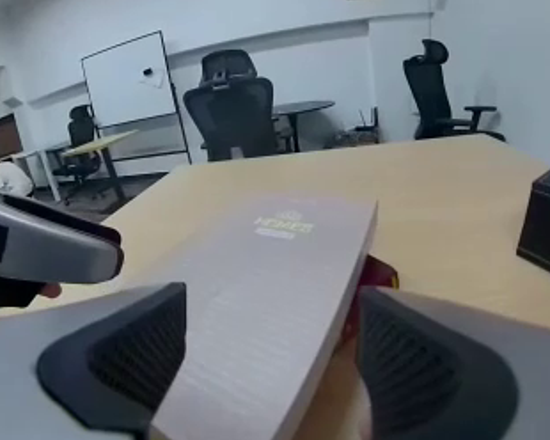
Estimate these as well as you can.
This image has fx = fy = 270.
How much is the distance from the book at (277, 261) to the surface at (55, 254)?
Options: 0.11 meters | 0.16 meters | 0.07 meters
Answer: 0.16 meters
How far into the scene is the surface at (341, 105), counting from the camera?
Options: 0.63 meters | 2.46 meters | 1.24 meters
Answer: 2.46 meters
How far is the book at (277, 261) from me, looking through this camera?
Options: 0.23 meters | 0.72 meters | 0.41 meters
Answer: 0.23 meters
What is the depth value of the surface at (284, 377)?
Options: 0.04 meters | 0.14 meters | 0.08 meters | 0.02 meters
Answer: 0.14 meters
Relative to the camera, is the surface at (258, 64) nearer than the surface at (36, 157)?
Options: Yes | No
Answer: Yes
does the surface at (259, 13) exceed 1.2 meters in distance from the camera
Options: Yes | No
Answer: Yes
How far is the surface at (286, 144) from where the picture was taken?
Options: 2.11 meters | 0.70 meters | 1.21 meters
Answer: 2.11 meters
